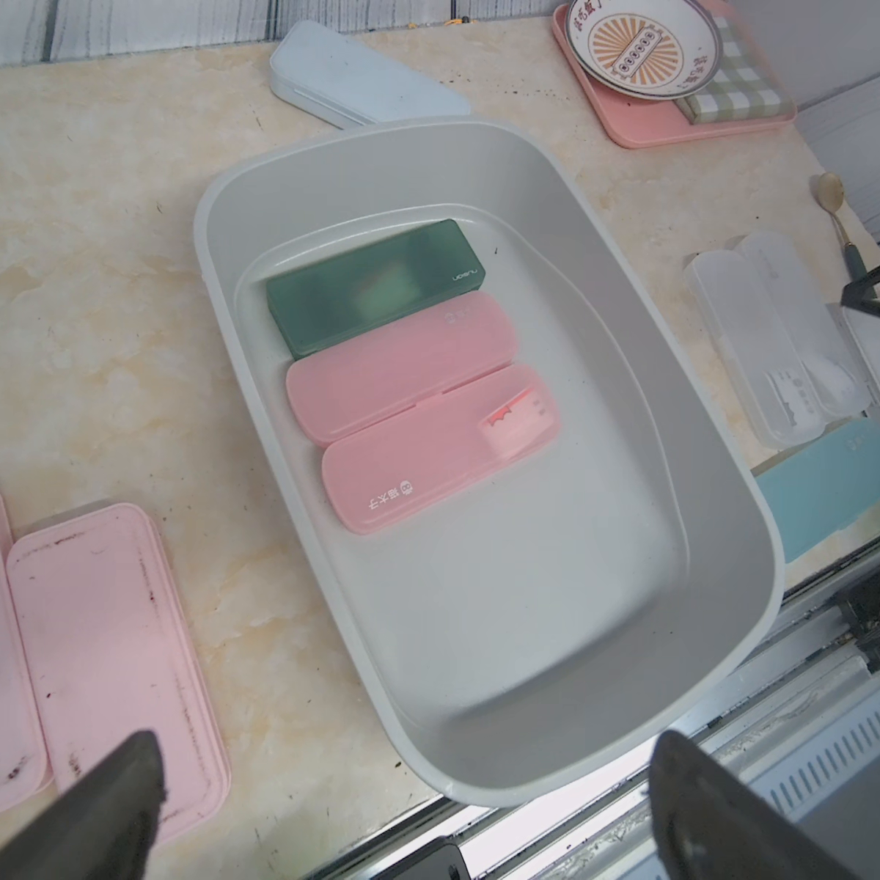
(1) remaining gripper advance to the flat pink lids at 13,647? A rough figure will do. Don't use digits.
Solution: one hundred sixty-four millimetres
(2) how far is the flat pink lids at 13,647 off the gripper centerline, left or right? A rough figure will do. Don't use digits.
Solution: two hundred thirty-five millimetres left
